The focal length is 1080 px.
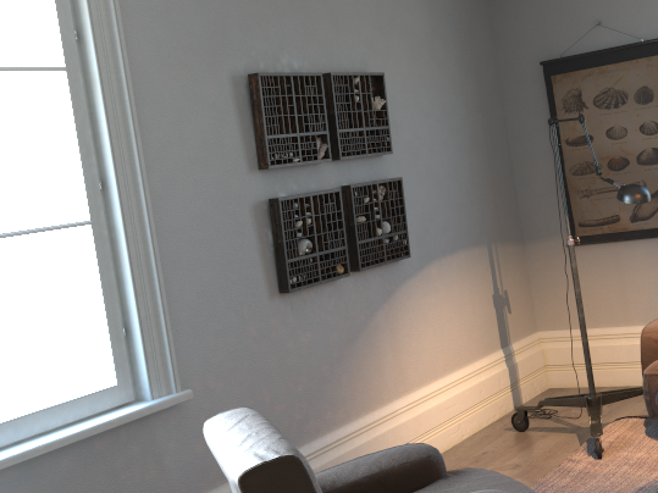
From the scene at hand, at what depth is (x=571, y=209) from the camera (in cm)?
647

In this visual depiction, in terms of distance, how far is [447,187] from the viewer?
601 centimetres

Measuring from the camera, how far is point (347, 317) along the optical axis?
5.13 metres

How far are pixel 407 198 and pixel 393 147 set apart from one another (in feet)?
0.92

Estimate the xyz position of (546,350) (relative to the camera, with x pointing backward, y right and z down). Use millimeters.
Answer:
(-6685, 1354, 651)

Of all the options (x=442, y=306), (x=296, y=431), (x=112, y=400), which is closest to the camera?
(x=112, y=400)

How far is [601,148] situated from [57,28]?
3489mm

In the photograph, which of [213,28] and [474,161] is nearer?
[213,28]

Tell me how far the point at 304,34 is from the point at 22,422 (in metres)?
2.27

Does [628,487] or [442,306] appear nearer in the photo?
[628,487]

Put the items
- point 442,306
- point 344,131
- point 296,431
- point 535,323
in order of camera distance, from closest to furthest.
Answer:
point 296,431 < point 344,131 < point 442,306 < point 535,323

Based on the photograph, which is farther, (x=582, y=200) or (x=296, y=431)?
(x=582, y=200)

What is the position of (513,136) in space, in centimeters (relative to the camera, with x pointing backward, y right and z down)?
(-666, 115, -69)

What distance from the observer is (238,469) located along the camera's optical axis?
2.84 m

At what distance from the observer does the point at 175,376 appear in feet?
13.6

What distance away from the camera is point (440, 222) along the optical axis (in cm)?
591

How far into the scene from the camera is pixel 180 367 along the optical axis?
423 cm

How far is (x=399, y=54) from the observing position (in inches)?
226

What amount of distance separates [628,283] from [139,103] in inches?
134

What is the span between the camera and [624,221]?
6281 mm

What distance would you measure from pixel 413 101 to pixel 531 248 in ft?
4.74

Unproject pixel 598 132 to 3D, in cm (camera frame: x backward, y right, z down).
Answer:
(-629, 160, -68)

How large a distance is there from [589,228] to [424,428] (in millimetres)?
1754
